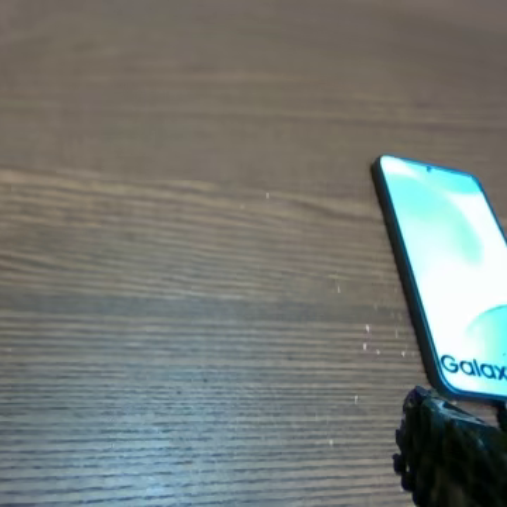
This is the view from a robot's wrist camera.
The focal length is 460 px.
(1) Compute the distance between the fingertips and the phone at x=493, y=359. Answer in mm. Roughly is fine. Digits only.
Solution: 188
